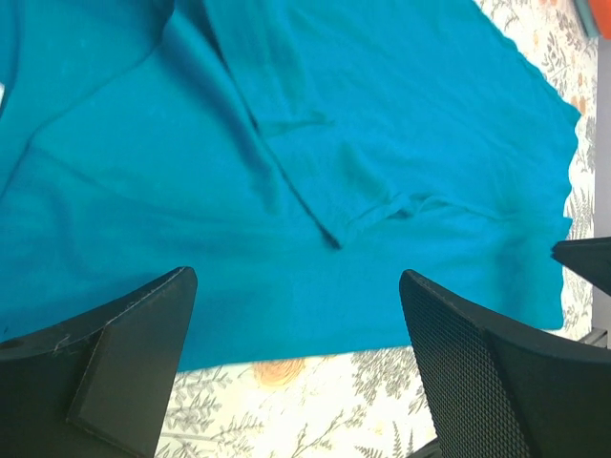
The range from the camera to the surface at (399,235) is 276 mm.
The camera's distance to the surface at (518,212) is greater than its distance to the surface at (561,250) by 71 mm.
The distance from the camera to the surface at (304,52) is 213 mm.
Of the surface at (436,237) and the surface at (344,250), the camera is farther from the surface at (436,237).
